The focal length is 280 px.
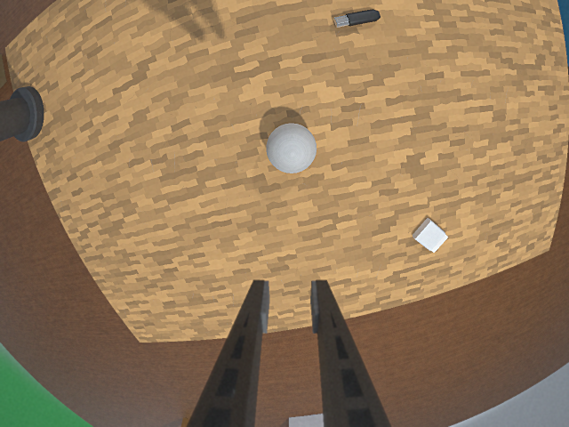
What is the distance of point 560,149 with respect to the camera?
31.6 centimetres

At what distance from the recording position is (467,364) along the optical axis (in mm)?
1878

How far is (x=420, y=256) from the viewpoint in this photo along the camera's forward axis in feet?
1.334

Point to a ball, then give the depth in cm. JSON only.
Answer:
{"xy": [291, 148], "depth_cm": 27.8}

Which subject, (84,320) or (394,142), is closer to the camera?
(394,142)

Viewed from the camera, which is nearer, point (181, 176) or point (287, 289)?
point (181, 176)

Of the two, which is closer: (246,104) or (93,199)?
(246,104)

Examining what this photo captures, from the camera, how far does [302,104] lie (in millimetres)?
310

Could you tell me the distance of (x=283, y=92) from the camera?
30.4 cm

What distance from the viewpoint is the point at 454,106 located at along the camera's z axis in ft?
0.995

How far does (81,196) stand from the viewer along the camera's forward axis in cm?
36.0

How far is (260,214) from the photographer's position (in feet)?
1.227

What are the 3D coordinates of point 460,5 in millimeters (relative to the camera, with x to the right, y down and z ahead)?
(233, -274, 240)

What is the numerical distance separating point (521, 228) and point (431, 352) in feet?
5.998

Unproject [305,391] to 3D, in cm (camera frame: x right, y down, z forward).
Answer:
(16.8, 143.4, 190.9)

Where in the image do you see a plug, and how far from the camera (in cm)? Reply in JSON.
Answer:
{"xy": [357, 18], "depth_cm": 25.2}

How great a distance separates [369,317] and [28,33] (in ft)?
5.921

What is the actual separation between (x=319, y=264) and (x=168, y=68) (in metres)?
0.343

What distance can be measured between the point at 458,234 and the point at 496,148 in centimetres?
15.2
